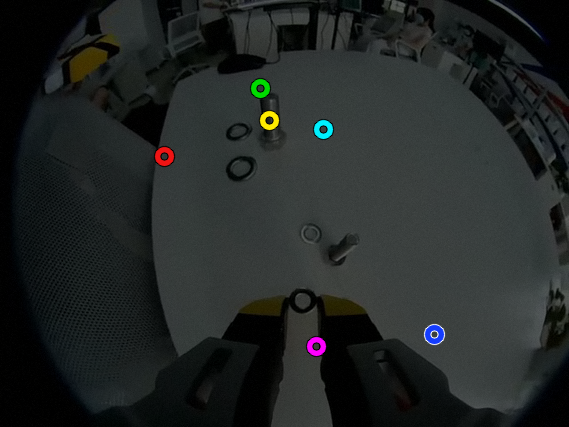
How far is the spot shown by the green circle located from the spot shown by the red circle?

19.8 centimeters

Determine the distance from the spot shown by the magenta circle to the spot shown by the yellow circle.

22.2 centimeters

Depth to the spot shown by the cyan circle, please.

23.1 centimeters

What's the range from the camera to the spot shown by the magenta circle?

13.4 centimeters

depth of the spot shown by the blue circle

13.0 centimeters

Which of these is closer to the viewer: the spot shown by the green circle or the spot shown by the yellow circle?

the spot shown by the yellow circle

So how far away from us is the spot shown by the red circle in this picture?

21.6 centimeters

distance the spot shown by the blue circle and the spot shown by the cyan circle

28.6 centimeters

